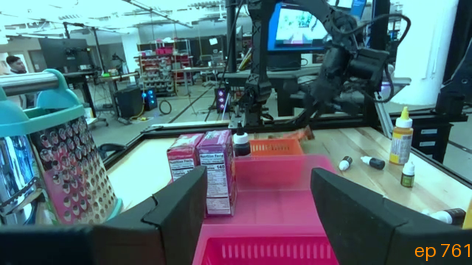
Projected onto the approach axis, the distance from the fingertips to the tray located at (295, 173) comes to 31 cm.
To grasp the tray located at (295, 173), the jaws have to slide right.
